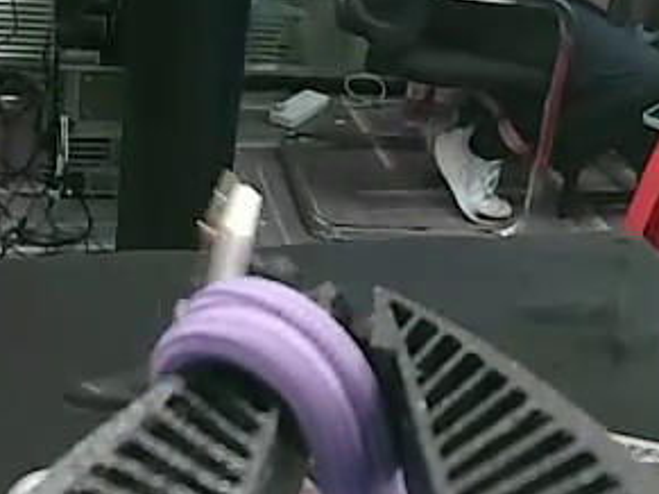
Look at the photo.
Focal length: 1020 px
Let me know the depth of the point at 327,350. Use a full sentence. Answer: The estimated depth of the point at 327,350 from the camera is 115 millimeters.
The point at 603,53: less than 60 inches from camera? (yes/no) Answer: No
